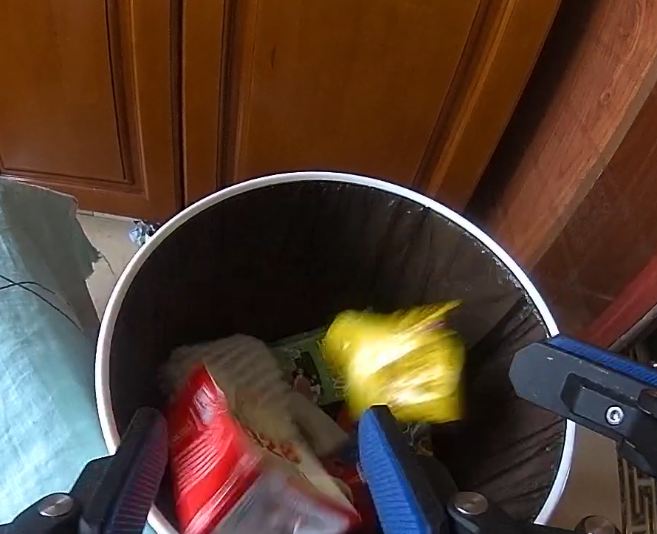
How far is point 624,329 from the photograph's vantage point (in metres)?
0.432

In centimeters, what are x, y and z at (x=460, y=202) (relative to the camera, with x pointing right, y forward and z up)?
(21.3, 72.5, 10.5)

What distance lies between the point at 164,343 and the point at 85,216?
702mm

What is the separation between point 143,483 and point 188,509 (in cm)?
6.3

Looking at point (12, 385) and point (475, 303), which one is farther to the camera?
point (475, 303)

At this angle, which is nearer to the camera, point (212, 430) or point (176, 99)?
point (212, 430)

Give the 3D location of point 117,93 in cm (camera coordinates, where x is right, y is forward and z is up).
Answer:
(-29.2, 58.2, 25.4)

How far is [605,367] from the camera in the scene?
116mm

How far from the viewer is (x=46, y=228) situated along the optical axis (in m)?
0.264

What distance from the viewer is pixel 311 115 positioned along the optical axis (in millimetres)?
621

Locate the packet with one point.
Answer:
(397, 364)

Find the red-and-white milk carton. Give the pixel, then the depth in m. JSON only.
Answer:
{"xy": [249, 475], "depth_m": 0.153}

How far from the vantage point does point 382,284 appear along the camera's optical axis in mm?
269

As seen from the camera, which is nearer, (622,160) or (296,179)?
(296,179)

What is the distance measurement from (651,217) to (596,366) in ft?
1.476

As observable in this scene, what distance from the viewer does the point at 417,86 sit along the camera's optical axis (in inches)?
22.73

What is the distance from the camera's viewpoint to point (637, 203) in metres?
0.466

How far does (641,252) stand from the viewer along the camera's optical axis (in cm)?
44.9

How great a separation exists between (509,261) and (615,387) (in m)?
0.117
